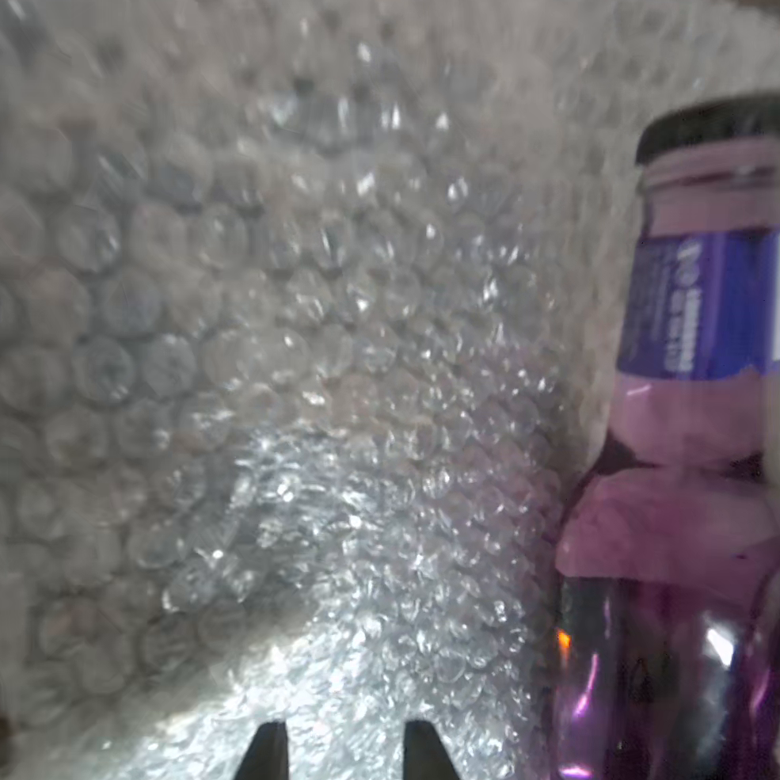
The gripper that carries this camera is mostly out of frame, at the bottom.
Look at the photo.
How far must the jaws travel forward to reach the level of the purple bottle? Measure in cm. 2.9 cm.
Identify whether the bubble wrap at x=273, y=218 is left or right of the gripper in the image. Left.
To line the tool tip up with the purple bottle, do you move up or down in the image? Up.
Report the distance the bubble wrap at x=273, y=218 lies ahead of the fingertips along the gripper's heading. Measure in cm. 4.1 cm.
